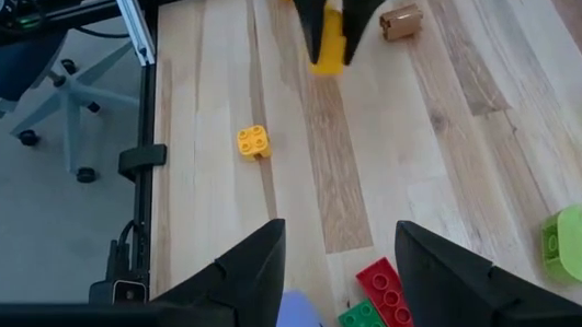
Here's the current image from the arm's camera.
Q: What's the range from the camera to the red brick at (384, 299)?
A: 295 millimeters.
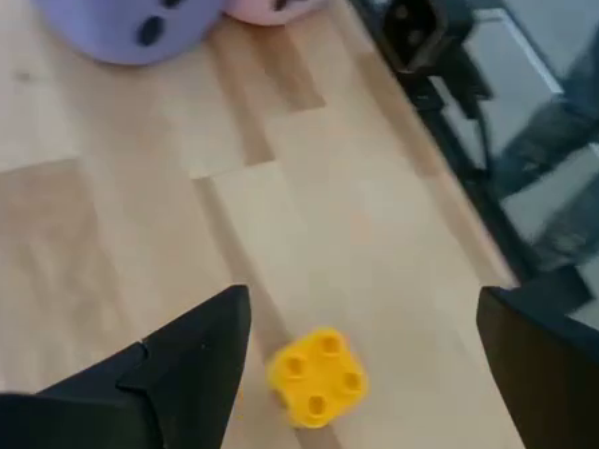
Q: What's the range from the camera to the small yellow brick at (317, 376)?
A: 163 millimeters.
